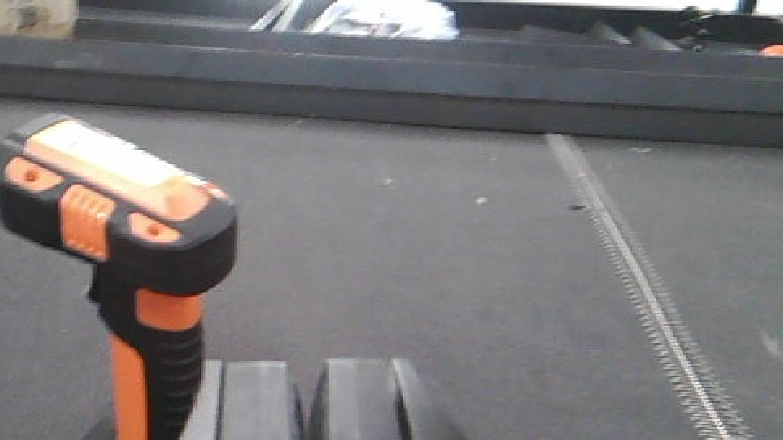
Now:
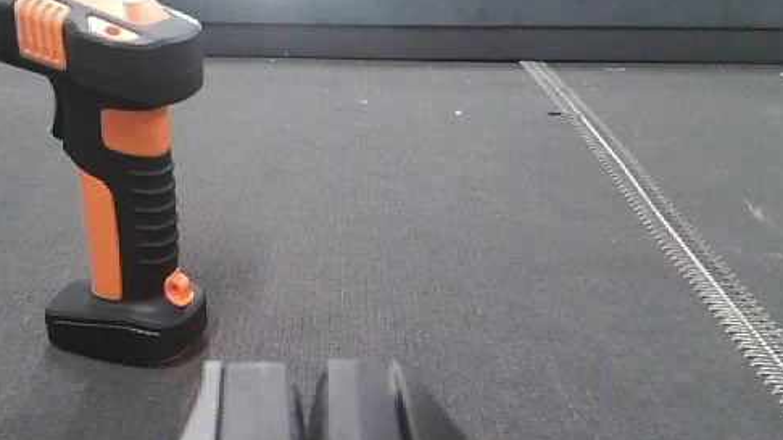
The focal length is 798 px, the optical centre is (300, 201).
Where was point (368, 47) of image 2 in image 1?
[394, 112]
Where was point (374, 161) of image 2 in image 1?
[395, 261]
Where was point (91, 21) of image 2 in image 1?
[133, 219]
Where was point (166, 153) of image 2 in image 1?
[196, 325]
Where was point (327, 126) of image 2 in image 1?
[350, 211]
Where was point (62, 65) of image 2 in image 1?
[103, 257]
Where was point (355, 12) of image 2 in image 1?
[383, 78]
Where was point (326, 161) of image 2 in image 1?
[347, 258]
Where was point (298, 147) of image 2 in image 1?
[321, 237]
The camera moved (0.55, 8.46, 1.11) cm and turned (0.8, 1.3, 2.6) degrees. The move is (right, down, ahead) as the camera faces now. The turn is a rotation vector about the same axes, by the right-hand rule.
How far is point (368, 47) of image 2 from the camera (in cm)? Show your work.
Same point in image 1: (394, 112)
Lens distortion: small
Without the rotation = (394, 112) rotated by (-0.8, -1.3, -2.6) degrees = (372, 120)
Shift in y = 120 - 47 = 73 px
Pixels from centre = 120 - 201 = -81 px
Depth = (focal length * move down - pixels from centre * move ahead) / shift = (798 * 8.46 - (-81) * 1.11) / 73 = (6751.08 - (-89.91)) / 73 = 6840.99 / 73 = 93.7 cm
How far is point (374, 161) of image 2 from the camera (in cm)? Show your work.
Same point in image 1: (395, 261)
Lens distortion: small
Without the rotation = (395, 261) rotated by (-0.8, -1.3, -2.6) degrees = (380, 268)
Shift in y = 268 - 161 = 107 px
Pixels from centre = 268 - 201 = 67 px
Depth = (focal length * move down - pixels from centre * move ahead) / shift = (798 * 8.46 - 67 * 1.11) / 107 = (6751.08 - 74.37) / 107 = 6676.71 / 107 = 62.4 cm
